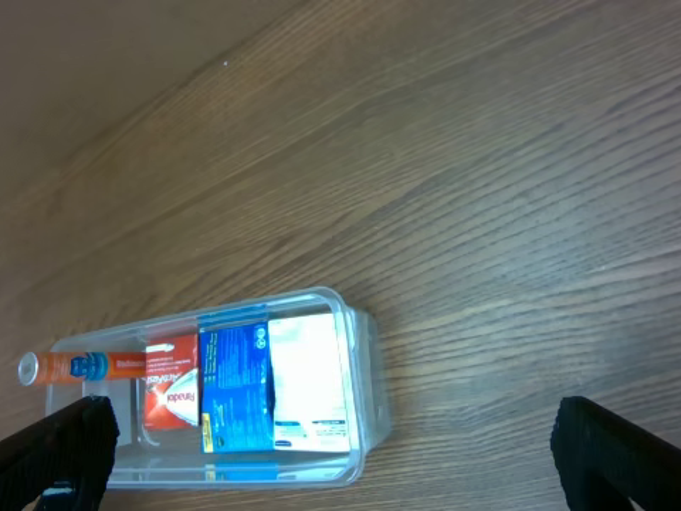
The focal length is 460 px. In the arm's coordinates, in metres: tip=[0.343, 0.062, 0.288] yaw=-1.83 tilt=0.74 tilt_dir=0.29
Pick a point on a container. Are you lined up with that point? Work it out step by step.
Container: pixel (311, 470)
Going straight down, the gripper lands at: (492, 362)
Error right in the image ≈ -0.129 m
Error up in the image ≈ -0.081 m
Image right, in the arm's axes = (cos(yaw), sin(yaw)) = (cos(-1.83), sin(-1.83)) = (-0.256, -0.967)
Image up, in the arm's axes = (-sin(yaw), cos(yaw)) = (0.967, -0.256)
Move = error right × image right + error up × image up = -0.129 × (-0.256, -0.967) + (-0.081) × (0.967, -0.256) = (-0.045, 0.145) m
New position = tip + move = (0.343, 0.062) + (-0.045, 0.145) = (0.298, 0.207) m
Length of the move = √((-0.045)² + 0.145²) = 0.152 m
Lined up (within 0.02 m)? 0.152 ≥ 0.02, so no
